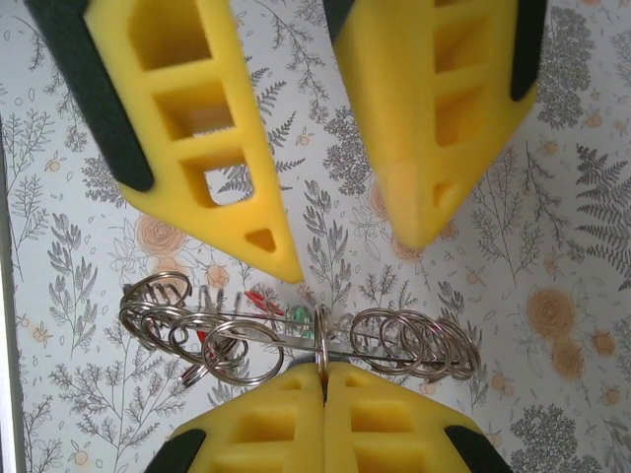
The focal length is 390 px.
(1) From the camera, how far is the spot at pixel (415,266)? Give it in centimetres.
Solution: 33.0 centimetres
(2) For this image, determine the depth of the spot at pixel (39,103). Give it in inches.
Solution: 12.3 inches
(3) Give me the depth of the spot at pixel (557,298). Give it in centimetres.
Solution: 34.2 centimetres
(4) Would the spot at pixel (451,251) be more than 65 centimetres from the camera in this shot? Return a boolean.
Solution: False
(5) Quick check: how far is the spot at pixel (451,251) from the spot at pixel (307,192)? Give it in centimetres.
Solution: 13.6 centimetres
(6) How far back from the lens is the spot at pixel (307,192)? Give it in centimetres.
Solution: 32.8 centimetres
